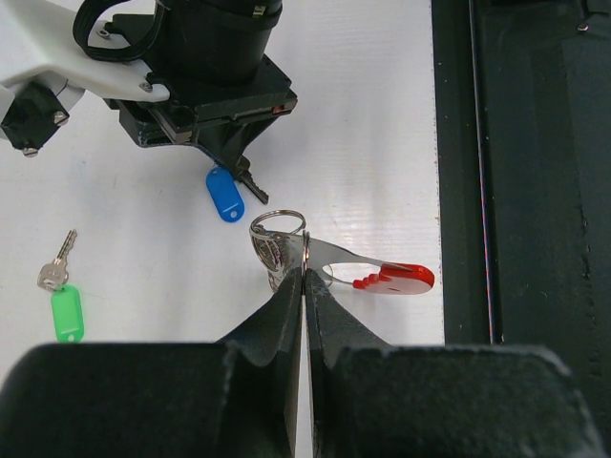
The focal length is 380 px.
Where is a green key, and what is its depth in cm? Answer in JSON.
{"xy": [67, 298], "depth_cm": 29.5}
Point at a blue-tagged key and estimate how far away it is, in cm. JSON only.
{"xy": [223, 191], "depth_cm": 29.9}
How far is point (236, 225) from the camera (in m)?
0.298
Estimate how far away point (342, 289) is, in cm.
27.9
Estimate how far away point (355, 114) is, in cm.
30.6
